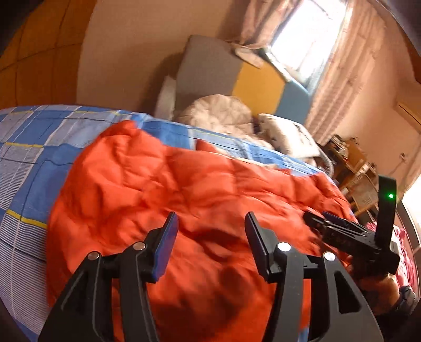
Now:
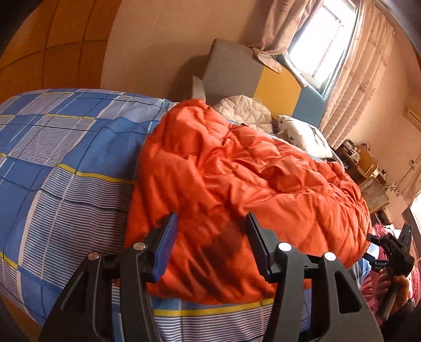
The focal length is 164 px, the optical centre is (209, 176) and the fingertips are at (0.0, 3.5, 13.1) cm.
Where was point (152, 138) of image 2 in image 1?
[63, 190]
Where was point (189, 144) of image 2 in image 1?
[88, 207]
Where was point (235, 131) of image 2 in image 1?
[172, 163]
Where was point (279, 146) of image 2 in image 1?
[237, 174]
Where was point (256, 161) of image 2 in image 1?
[191, 210]
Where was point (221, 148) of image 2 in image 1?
[131, 204]
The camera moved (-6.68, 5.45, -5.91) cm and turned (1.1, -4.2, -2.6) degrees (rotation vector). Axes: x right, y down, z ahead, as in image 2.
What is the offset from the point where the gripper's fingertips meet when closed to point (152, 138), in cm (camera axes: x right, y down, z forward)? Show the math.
In image 1: (63, 190)
Lens distortion: too large to triangulate
Estimated depth ≈ 17.1 cm
Right of the camera ≈ -6.4 cm
Down from the camera ≈ -4.2 cm
Offset = (right, down, depth) − fingertips = (-6.4, -4.2, 17.1) − (0.0, 3.5, 13.1) = (-6.4, -7.7, 4.0) cm
Would the fingertips close on that exact spot? no
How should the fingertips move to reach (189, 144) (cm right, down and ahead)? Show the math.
In image 1: (88, 207)
Lens distortion: too large to triangulate
Estimated depth ≈ 16.5 cm
Right of the camera = (x − centre x) × depth / focal length = (189 − 209) × 16.5 / 164 = -2.0 cm
Down from the camera = (y − centre y) × depth / focal length = (144 − 176) × 16.5 / 164 = -3.2 cm
Offset = (right, down, depth) − fingertips = (-2.0, -3.2, 16.5) − (0.0, 3.5, 13.1) = (-2.0, -6.7, 3.4) cm
Would the fingertips close on that exact spot? no
